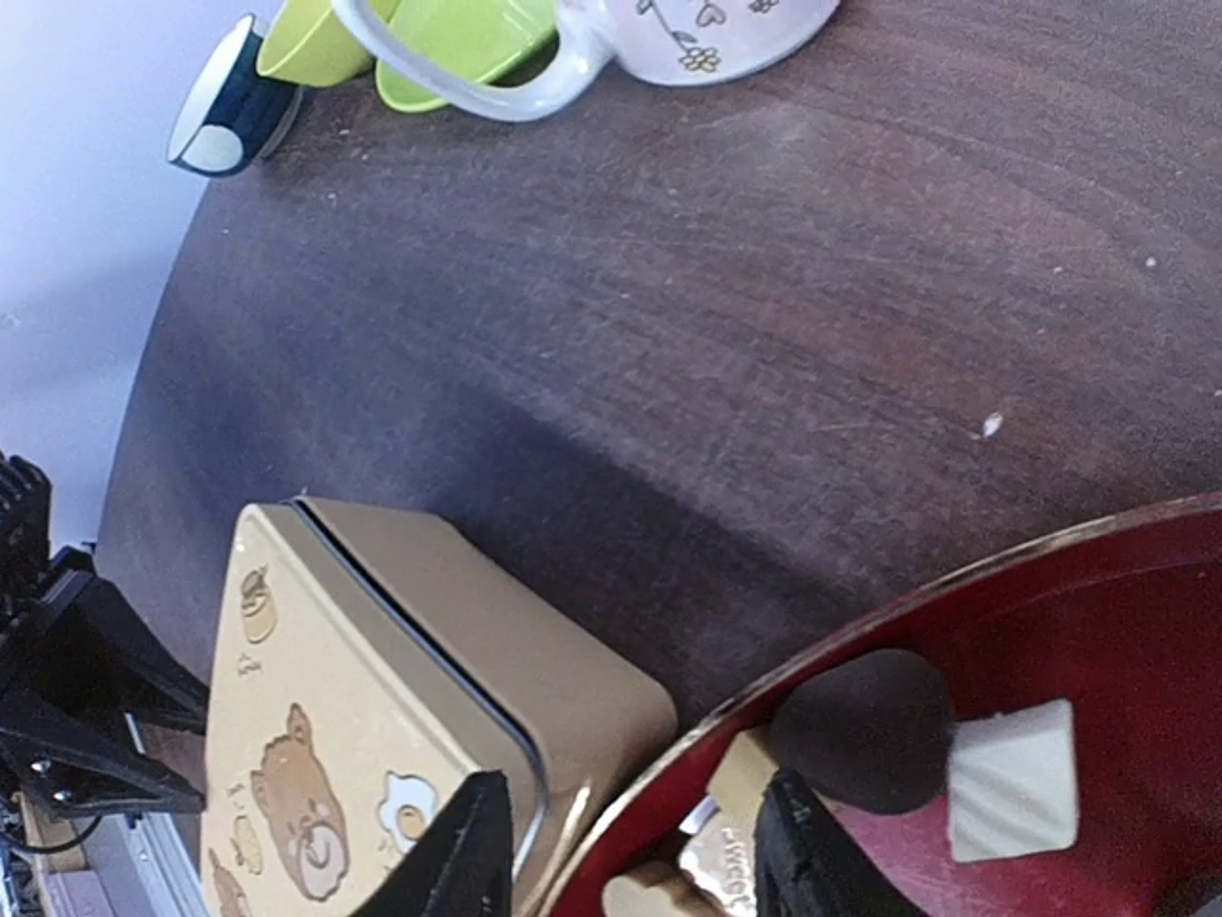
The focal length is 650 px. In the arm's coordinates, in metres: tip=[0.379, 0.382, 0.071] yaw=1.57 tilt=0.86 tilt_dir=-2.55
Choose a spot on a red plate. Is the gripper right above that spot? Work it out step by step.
Red plate: pixel (1096, 616)
Going straight down, the gripper lands at: (717, 763)
Error right in the image ≈ 0.074 m
Error up in the image ≈ 0.023 m
Image right, in the arm's axes = (cos(yaw), sin(yaw)) = (cos(1.57), sin(1.57)) = (0.001, 1.000)
Image up, in the arm's axes = (-sin(yaw), cos(yaw)) = (-1.000, 0.001)
Move = error right × image right + error up × image up = 0.074 × (0.001, 1.000) + 0.023 × (-1.000, 0.001) = (-0.023, 0.074) m
Goal = tip + move = (0.379, 0.382) + (-0.023, 0.074) = (0.356, 0.456) m
Distance to move = √((-0.023)² + 0.074²) = 0.077 m
Lined up (within 0.02 m)? 0.077 ≥ 0.02, so no
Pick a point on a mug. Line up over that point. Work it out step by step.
Mug: pixel (673, 42)
Going straight down, the gripper lands at: (717, 763)
Error right in the image ≈ 0.006 m, ignoring height (the point only appears left of the landing spot because of the viewpoint)
Error up in the image ≈ 0.174 m
Image right, in the arm's axes = (cos(yaw), sin(yaw)) = (cos(1.57), sin(1.57)) = (0.001, 1.000)
Image up, in the arm's axes = (-sin(yaw), cos(yaw)) = (-1.000, 0.001)
Move = error right × image right + error up × image up = 0.006 × (0.001, 1.000) + 0.174 × (-1.000, 0.001) = (-0.174, 0.006) m
Goal = tip + move = (0.379, 0.382) + (-0.174, 0.006) = (0.205, 0.388) m
Distance to move = √((-0.174)² + 0.006²) = 0.174 m
Already lined up (within 0.02 m)? 0.174 ≥ 0.02, so no
